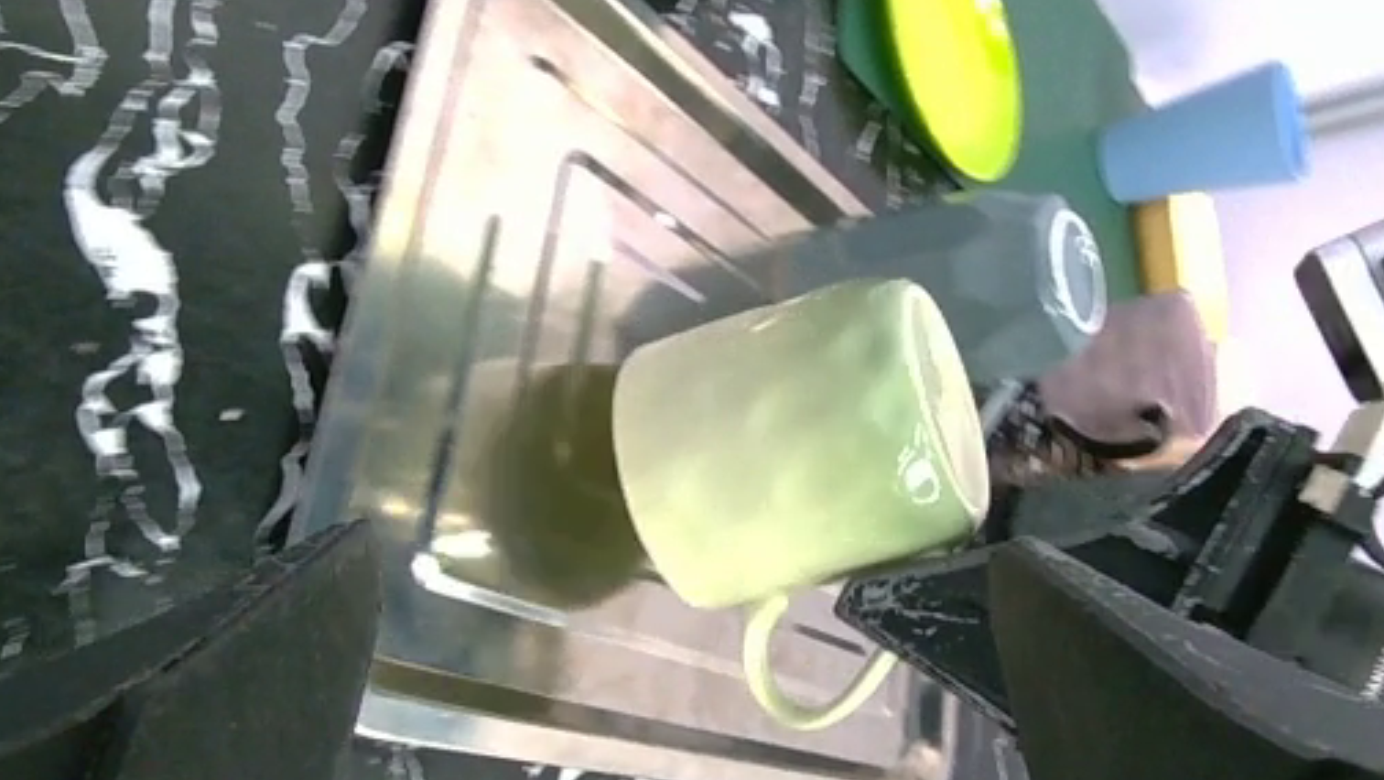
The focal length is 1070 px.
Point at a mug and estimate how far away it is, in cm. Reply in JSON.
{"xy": [800, 449], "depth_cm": 28.3}
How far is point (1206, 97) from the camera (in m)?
0.761
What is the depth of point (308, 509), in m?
0.257
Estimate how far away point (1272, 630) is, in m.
0.241
